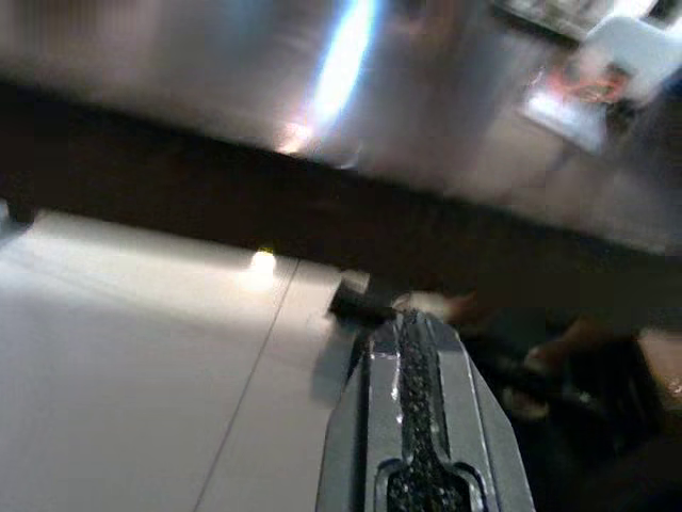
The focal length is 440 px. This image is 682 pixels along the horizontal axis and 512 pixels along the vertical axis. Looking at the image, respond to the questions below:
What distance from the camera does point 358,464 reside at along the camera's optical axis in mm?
67

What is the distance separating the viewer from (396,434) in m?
0.069

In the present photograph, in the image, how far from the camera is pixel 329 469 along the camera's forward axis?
0.229 ft

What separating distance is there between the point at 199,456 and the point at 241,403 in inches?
4.74

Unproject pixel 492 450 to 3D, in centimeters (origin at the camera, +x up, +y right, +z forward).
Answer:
(-3.2, 2.3, 6.9)

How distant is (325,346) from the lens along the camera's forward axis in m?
0.989

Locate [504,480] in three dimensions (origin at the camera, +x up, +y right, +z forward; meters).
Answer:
(-0.035, 0.024, 0.066)

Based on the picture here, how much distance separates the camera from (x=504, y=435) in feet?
0.235

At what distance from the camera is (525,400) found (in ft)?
2.928

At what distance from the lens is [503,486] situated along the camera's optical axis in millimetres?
65

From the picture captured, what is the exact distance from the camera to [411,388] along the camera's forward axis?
0.078m

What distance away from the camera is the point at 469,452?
68mm

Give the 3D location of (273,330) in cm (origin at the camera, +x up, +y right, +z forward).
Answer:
(-17.5, -17.4, 98.8)
